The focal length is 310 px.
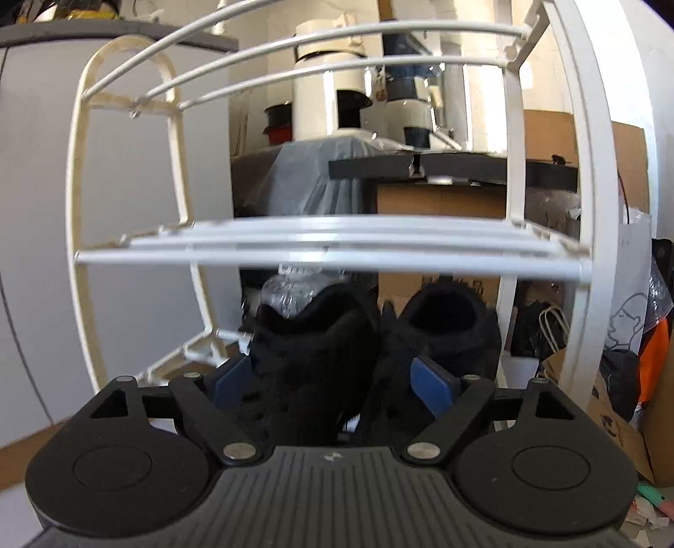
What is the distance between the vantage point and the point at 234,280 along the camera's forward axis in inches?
25.48

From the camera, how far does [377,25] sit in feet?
0.572

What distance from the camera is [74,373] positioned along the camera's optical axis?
0.379 m

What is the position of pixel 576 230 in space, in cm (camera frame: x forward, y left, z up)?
(42.6, -43.3, 9.8)

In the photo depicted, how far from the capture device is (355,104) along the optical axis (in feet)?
2.501

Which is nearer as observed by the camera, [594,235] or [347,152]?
[594,235]

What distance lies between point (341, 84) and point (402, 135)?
0.496 metres

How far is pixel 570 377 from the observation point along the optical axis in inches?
4.71

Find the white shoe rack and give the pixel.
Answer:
(329, 245)

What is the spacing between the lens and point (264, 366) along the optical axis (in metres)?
0.189

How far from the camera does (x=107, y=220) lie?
0.408m

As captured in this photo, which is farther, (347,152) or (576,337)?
(347,152)

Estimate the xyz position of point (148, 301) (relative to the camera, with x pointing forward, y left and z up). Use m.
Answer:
(0.496, 0.335, -0.028)

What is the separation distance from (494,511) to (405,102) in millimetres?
1279

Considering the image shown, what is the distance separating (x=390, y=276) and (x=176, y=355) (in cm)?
40.3

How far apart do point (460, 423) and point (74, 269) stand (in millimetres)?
330

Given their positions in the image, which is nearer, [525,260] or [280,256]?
[525,260]

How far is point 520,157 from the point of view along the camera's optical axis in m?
0.247
